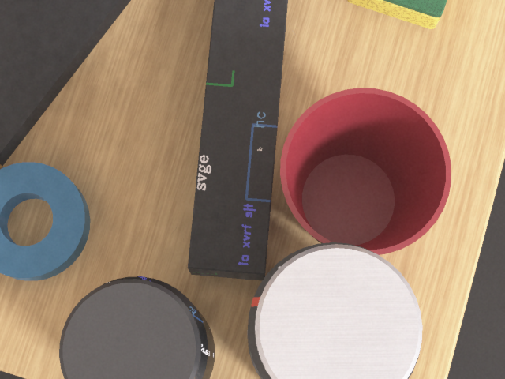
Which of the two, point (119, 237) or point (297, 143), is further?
point (119, 237)

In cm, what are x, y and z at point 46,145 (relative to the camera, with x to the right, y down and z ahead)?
(-12.9, -2.7, 57.6)

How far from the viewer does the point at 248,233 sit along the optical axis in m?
0.527

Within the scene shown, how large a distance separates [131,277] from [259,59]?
165 millimetres

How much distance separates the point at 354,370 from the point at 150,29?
0.286m

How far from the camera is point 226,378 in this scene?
550 millimetres

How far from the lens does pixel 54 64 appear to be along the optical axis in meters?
0.568

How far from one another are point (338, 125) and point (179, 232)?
0.395ft

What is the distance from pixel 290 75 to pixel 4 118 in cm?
18.0

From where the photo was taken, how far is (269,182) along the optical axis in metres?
0.533

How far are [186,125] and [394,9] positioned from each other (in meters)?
0.150

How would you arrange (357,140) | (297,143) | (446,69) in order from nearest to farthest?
(297,143) < (357,140) < (446,69)

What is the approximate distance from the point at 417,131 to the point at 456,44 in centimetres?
11.5

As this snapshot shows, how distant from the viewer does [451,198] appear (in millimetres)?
571

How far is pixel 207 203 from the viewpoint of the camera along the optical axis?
1.741 ft

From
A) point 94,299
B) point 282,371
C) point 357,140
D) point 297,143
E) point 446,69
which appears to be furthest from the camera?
point 446,69

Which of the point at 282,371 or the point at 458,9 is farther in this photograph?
the point at 458,9

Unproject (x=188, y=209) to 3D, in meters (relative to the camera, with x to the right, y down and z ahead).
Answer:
(-0.040, 0.012, 0.569)

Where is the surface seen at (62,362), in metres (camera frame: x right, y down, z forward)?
(-0.089, 0.081, 0.429)

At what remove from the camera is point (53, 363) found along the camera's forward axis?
551 millimetres

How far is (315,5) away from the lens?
23.42 inches

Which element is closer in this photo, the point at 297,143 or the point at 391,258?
the point at 297,143

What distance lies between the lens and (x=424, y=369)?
1.809 ft
